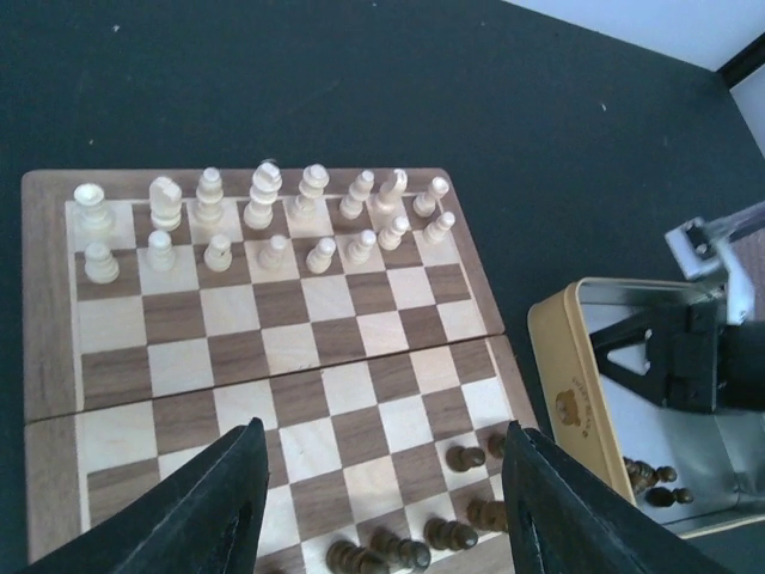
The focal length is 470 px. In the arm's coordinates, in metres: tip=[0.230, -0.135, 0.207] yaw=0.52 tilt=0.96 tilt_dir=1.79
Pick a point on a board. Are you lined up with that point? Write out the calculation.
Board: pixel (147, 335)
Going straight down, the gripper lands at: (251, 492)
Error right in the picture ≈ -0.068 m
Error up in the picture ≈ 0.077 m
Picture right, in the arm's axes = (cos(yaw), sin(yaw)) = (cos(0.52), sin(0.52)) = (0.868, 0.497)
Picture up, in the arm's axes = (-sin(yaw), cos(yaw)) = (-0.497, 0.868)
Move = error right × picture right + error up × picture up = -0.068 × (0.868, 0.497) + 0.077 × (-0.497, 0.868) = (-0.097, 0.033) m
Target = tip + move = (0.230, -0.135) + (-0.097, 0.033) = (0.133, -0.102) m
Distance to move = √((-0.097)² + 0.033²) = 0.102 m
Lined up (within 0.02 m)? 0.102 ≥ 0.02, so no
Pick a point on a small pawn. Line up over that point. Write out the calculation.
Small pawn: pixel (426, 202)
Going straight down, the gripper lands at: (251, 492)
Error right in the picture ≈ 0.098 m
Error up in the picture ≈ 0.201 m
Picture right, in the arm's axes = (cos(yaw), sin(yaw)) = (cos(0.52), sin(0.52)) = (0.868, 0.497)
Picture up, in the arm's axes = (-sin(yaw), cos(yaw)) = (-0.497, 0.868)
Move = error right × picture right + error up × picture up = 0.098 × (0.868, 0.497) + 0.201 × (-0.497, 0.868) = (-0.015, 0.223) m
Target = tip + move = (0.230, -0.135) + (-0.015, 0.223) = (0.215, 0.088) m
Distance to move = √((-0.015)² + 0.223²) = 0.224 m
Lined up already (within 0.02 m)? 0.224 ≥ 0.02, so no
